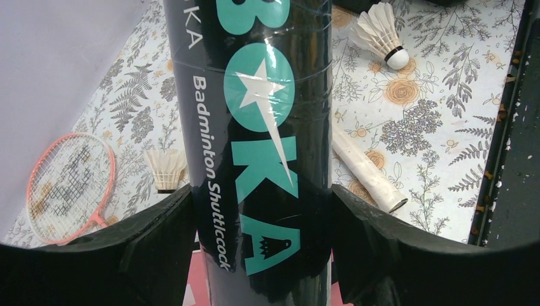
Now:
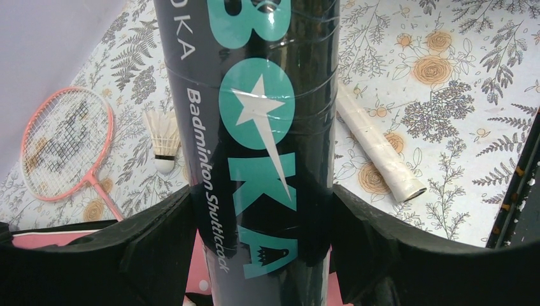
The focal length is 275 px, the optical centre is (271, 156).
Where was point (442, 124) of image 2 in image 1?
[416, 139]
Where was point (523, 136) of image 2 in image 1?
[486, 143]
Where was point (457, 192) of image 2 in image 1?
[436, 200]
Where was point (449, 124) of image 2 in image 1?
[422, 138]
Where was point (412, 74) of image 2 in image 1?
[385, 96]
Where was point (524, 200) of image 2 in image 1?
[494, 201]
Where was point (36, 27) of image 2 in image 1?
[40, 81]
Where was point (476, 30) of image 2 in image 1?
[436, 53]
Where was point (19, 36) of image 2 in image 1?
[24, 91]
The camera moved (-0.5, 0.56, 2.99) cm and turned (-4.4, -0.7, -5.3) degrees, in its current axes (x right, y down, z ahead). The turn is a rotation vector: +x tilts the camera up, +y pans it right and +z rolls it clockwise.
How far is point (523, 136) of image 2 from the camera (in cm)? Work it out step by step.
Match in image 1: (486, 143)
Lens distortion: small
Without the rotation = (486, 143) rotated by (4.4, 0.7, 5.3) degrees = (494, 142)
Disparity in x = 494 - 523 = -29 px
Pixels from centre = 494 - 271 = 223 px
Depth = (focal length * move right - pixels from centre * move ahead) / disparity = (275 * (-0.5) - 223 * 2.99) / (-29) = (-137.5 - 666.77) / (-29) = -804.27 / (-29) = 27.7 cm
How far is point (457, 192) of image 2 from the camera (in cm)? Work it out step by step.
Match in image 1: (436, 200)
Lens distortion: small
Without the rotation = (436, 200) rotated by (4.4, 0.7, 5.3) degrees = (435, 194)
Disparity in x = 435 - 457 = -22 px
Pixels from centre = 435 - 271 = 164 px
Depth = (focal length * move right - pixels from centre * move ahead) / disparity = (275 * (-0.5) - 164 * 2.99) / (-22) = (-137.5 - 490.36) / (-22) = -627.86 / (-22) = 28.5 cm
